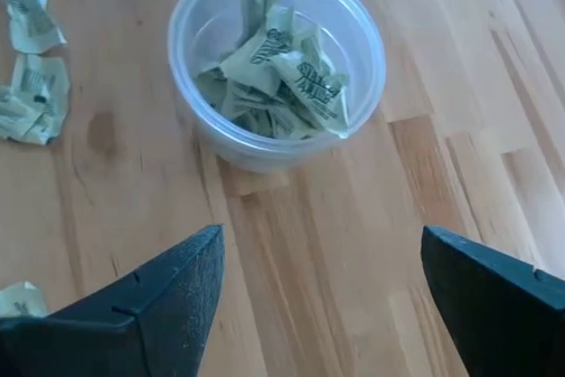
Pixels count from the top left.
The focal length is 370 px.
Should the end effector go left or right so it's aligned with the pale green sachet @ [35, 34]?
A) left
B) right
A
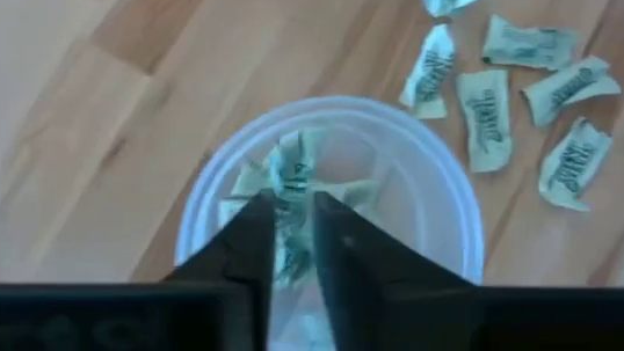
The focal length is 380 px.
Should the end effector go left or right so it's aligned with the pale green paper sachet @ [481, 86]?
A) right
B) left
A
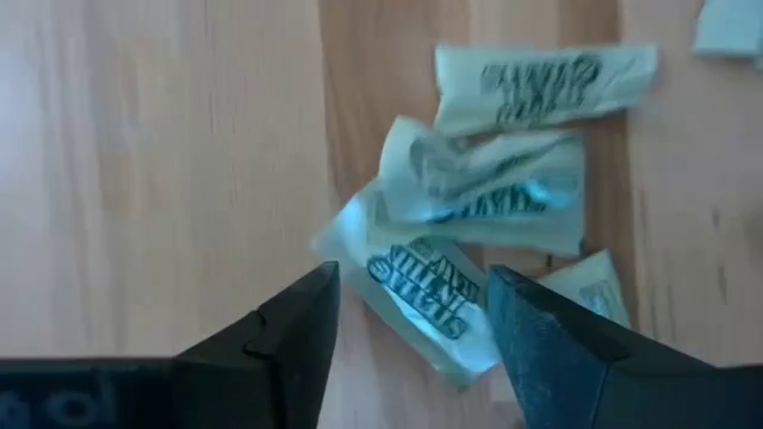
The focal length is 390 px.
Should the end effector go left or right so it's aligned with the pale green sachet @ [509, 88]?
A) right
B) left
A
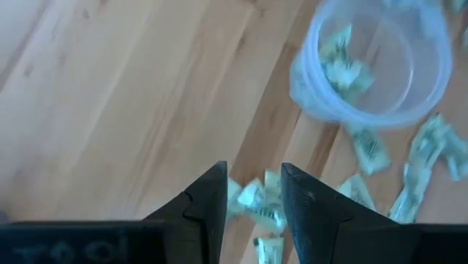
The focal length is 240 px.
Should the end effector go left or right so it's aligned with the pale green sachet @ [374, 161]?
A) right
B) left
A
